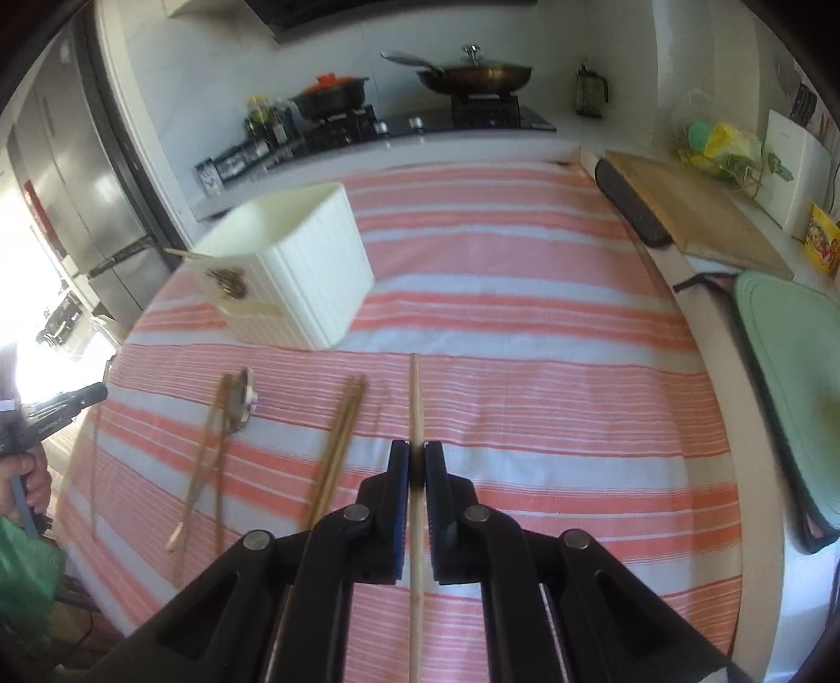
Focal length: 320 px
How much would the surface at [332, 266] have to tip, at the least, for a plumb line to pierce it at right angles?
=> About 90°
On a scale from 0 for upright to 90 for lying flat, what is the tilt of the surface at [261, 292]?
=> About 2°
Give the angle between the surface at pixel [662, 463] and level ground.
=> About 0°
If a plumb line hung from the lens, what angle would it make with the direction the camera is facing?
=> About 42°
